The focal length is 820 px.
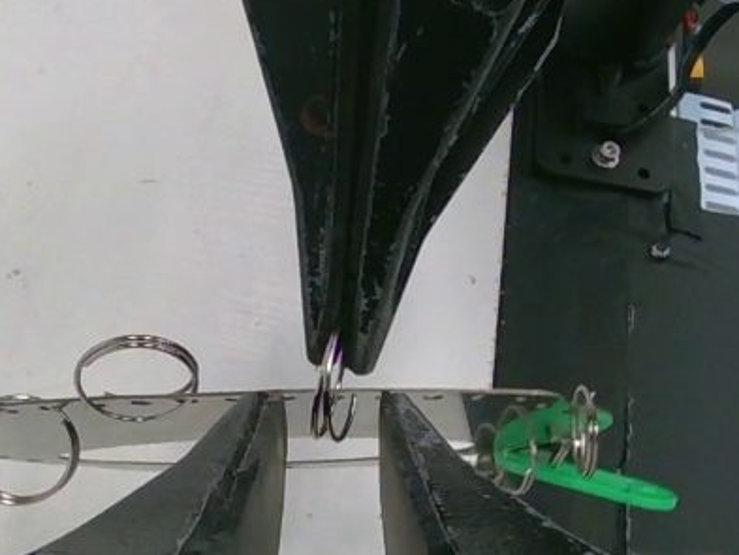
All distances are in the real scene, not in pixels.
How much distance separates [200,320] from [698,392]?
0.737 feet

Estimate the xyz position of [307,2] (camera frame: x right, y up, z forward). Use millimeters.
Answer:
(-9, 37, 112)

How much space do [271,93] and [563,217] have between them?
0.298m

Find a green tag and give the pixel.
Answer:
(602,482)

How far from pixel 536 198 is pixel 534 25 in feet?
0.824

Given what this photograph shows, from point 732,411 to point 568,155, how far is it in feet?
0.466

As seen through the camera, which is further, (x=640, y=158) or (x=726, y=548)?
(x=640, y=158)

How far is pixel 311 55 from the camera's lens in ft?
0.383

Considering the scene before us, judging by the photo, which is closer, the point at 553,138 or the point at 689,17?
the point at 553,138

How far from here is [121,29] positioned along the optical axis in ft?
1.343

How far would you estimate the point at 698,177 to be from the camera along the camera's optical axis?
16.58 inches

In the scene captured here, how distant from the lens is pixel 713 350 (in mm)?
381

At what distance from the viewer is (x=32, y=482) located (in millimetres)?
312

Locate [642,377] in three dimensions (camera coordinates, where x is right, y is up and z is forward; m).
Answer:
(0.122, -0.045, 0.370)

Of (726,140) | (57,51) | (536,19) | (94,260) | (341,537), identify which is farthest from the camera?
(726,140)

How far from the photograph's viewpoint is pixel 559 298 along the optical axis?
0.381 meters

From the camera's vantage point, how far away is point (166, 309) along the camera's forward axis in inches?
13.78

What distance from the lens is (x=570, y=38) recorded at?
421mm
